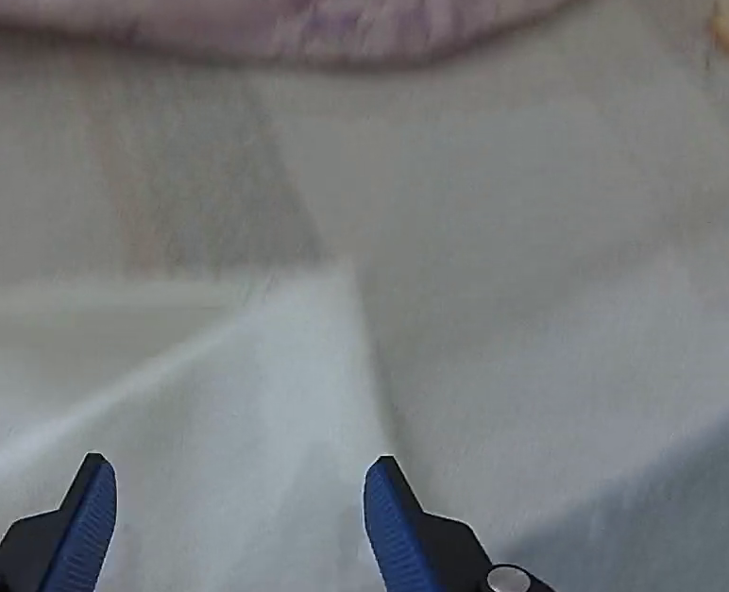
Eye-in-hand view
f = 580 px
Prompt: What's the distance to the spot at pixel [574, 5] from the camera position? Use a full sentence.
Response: The spot at pixel [574, 5] is at a depth of 222 millimeters.

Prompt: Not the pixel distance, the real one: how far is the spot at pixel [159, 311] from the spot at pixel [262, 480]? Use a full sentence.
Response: distance from the spot at pixel [159, 311] to the spot at pixel [262, 480] is roughly 73 millimeters

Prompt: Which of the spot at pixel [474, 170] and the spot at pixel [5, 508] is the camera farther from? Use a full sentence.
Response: Out of the spot at pixel [474, 170] and the spot at pixel [5, 508], the one further from the camera is the spot at pixel [474, 170].

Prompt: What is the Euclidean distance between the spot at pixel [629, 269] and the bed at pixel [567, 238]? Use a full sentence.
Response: A straight line from the spot at pixel [629, 269] to the bed at pixel [567, 238] would be 26 millimeters long.

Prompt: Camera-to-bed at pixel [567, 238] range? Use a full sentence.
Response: The distance between the lens and the bed at pixel [567, 238] is 198 millimeters.

